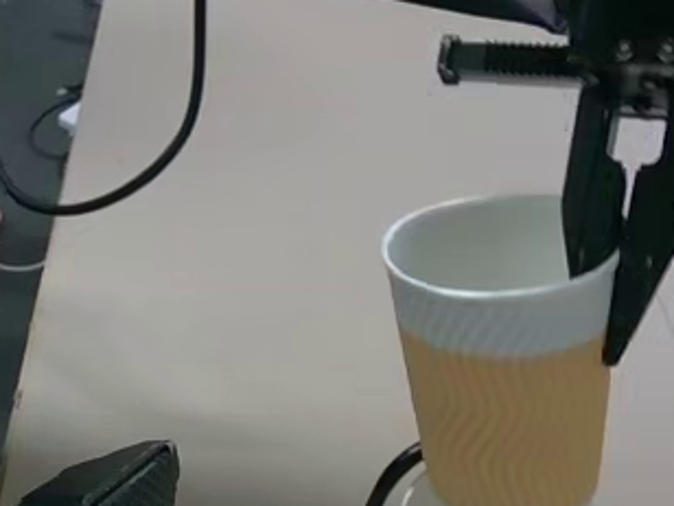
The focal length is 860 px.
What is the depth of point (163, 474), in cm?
9.8
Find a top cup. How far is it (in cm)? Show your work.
Position in the image: (500, 327)
Endpoints: (411, 379), (602, 341)
Apparent size = √((602 - 411)² + (379 - 341)²) = 195 px
Actual size ≈ 5.3 cm
Distance from the camera = focal length × actual size / apparent size = 860 × 5.3 / 195 = 23.4 cm
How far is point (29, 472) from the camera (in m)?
0.39
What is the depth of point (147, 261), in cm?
48.7
